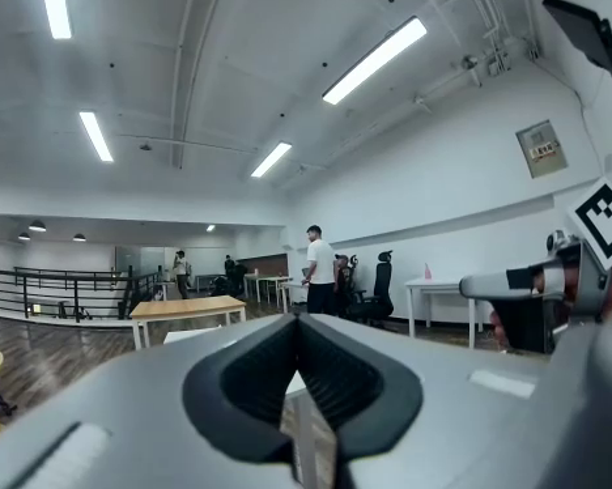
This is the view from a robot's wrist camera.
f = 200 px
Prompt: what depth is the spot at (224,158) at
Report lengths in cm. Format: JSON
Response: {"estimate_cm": 334.7}

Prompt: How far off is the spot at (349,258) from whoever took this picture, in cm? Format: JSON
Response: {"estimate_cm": 345.6}

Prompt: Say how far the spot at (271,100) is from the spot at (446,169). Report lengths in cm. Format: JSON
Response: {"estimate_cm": 239.5}

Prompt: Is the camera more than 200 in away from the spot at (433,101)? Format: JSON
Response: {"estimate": false}

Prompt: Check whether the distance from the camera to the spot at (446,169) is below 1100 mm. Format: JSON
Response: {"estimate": false}

